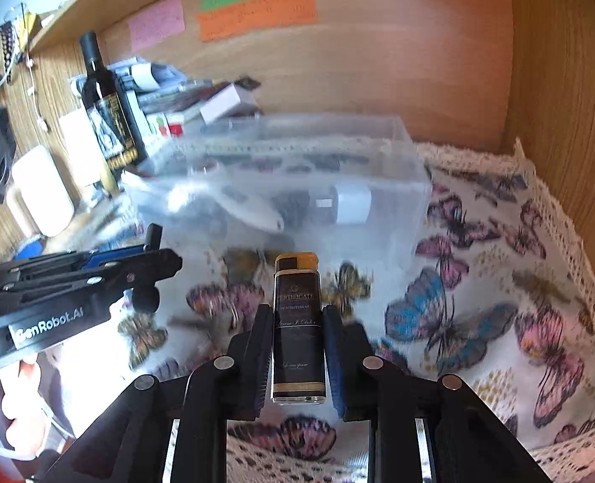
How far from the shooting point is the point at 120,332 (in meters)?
0.163

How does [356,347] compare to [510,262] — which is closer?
[356,347]

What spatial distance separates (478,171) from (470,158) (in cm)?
2.2

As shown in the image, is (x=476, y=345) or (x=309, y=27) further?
(x=309, y=27)

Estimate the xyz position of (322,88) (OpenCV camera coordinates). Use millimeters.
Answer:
(40, -247, 367)

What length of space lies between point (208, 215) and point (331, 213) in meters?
0.098

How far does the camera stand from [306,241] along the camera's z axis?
201mm

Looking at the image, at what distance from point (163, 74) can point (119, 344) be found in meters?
0.423

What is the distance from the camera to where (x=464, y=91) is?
0.969 ft

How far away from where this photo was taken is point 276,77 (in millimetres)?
372

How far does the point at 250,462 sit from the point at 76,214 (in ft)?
1.592

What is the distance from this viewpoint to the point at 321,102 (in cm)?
38.4

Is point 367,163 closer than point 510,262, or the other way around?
point 510,262

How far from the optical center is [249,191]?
17.5cm

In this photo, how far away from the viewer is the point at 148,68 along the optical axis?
10.96 inches

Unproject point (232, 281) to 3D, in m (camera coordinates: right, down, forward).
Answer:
(-0.050, 0.030, 0.196)

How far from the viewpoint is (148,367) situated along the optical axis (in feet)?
0.466

